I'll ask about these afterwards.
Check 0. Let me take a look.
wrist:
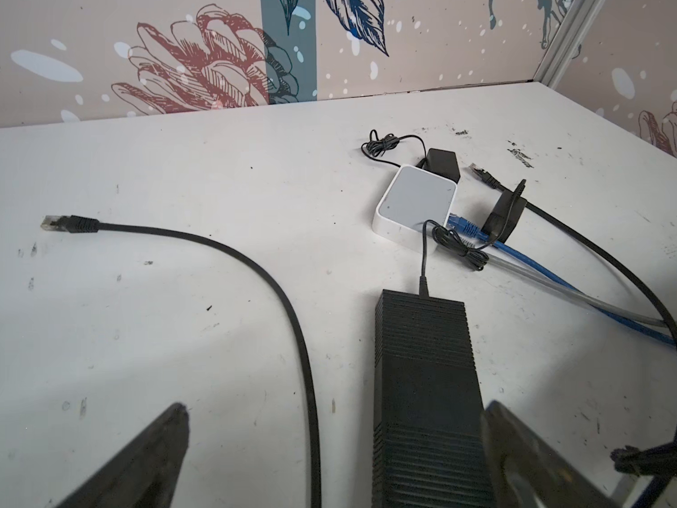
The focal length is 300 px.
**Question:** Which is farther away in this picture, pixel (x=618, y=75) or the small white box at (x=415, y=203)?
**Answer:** Pixel (x=618, y=75).

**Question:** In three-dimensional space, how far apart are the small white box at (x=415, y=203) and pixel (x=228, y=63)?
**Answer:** 14.1 in.

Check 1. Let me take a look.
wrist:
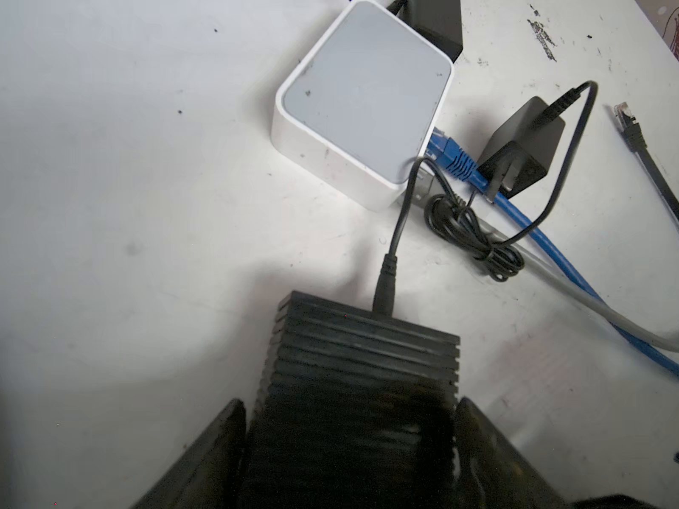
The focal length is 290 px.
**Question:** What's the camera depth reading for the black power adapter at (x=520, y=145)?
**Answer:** 5.6 in.

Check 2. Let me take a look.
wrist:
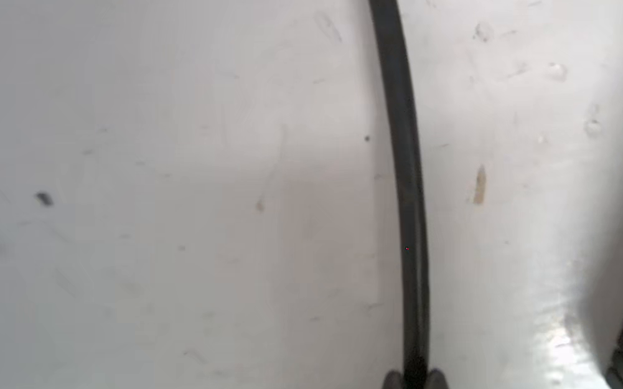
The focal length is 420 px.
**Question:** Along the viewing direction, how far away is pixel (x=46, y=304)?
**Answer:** 4.9 in.

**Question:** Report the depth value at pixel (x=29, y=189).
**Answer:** 4.8 in.

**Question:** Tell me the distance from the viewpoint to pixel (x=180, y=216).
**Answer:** 4.4 in.

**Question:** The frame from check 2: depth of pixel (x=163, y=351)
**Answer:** 4.7 in.

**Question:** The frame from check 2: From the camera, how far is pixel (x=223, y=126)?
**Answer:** 4.1 in.

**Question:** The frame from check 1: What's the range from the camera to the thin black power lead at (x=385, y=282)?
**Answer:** 4.5 in.

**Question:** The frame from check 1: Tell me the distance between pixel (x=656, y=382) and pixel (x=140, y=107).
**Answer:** 12.3 in.

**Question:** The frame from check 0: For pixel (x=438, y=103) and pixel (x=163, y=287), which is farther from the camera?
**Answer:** Pixel (x=438, y=103).

